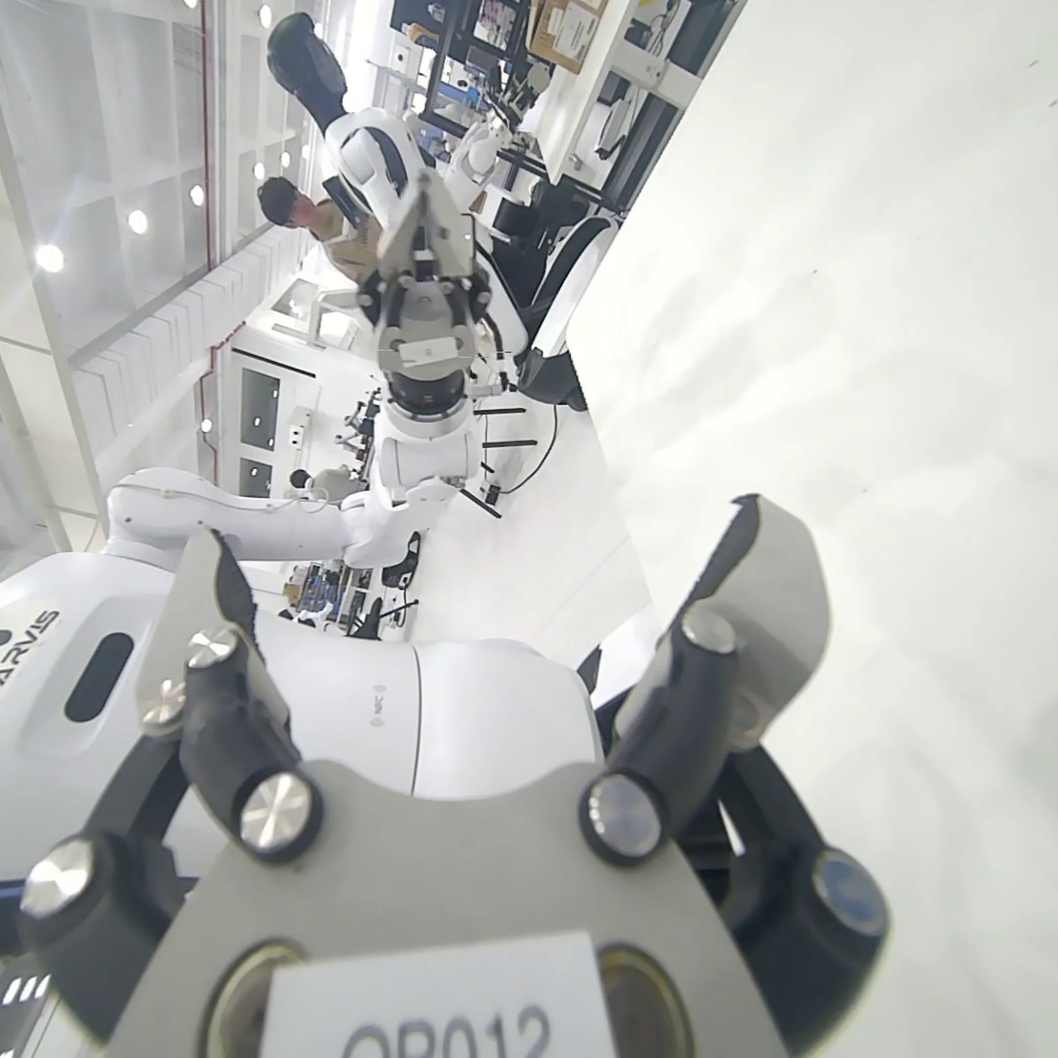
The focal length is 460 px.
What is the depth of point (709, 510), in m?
0.283
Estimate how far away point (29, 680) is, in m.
0.314
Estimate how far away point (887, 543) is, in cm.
18.7
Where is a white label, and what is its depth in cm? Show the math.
Position in the image: (527, 997)
Endpoints: (271, 994), (602, 994)
Span in pixels = 602 - 271 = 331 px
Real span ≈ 3.1 cm
Distance from the camera = focal length * real span / span in pixels = 460 * 3.1 / 331 = 4.3 cm
